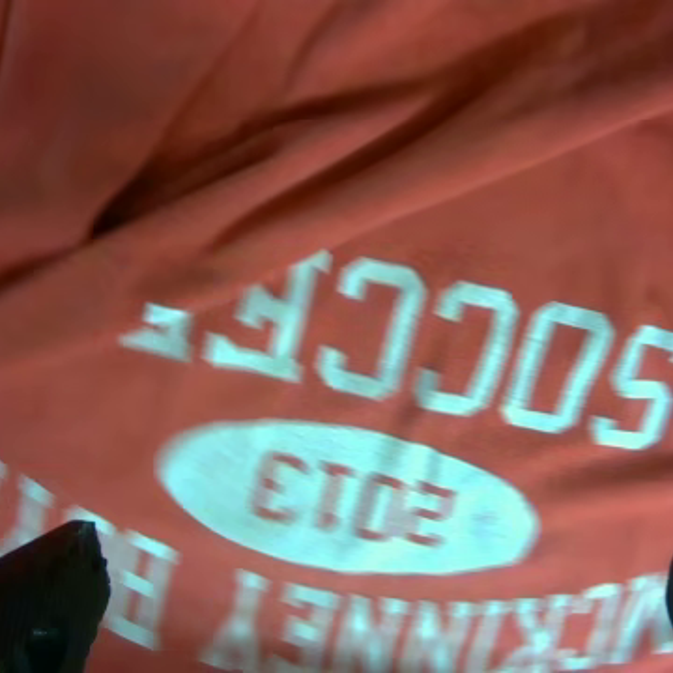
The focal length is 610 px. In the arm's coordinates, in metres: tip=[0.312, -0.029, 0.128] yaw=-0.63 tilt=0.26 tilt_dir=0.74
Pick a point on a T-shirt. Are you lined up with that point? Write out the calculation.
T-shirt: at (402, 298)
Going straight down, the gripper lands at: (369, 363)
Gap right in the image: about 0.013 m
Gap up in the image: about 0.025 m
Image right, in the arm's axes = (cos(yaw), sin(yaw)) = (cos(-0.63), sin(-0.63)) = (0.808, -0.589)
Image up, in the arm's axes = (-sin(yaw), cos(yaw)) = (0.589, 0.808)
Move = gap right * image right + gap up * image up = 0.013 * (0.808, -0.589) + 0.025 * (0.589, 0.808) = (0.025, 0.013) m
Target = tip + move = (0.312, -0.029) + (0.025, 0.013) = (0.337, -0.016) m
Distance to move = sqrt(0.025^2 + 0.013^2) = 0.028 m
Lined up (within 0.02 m)? 0.028 >= 0.02, so no
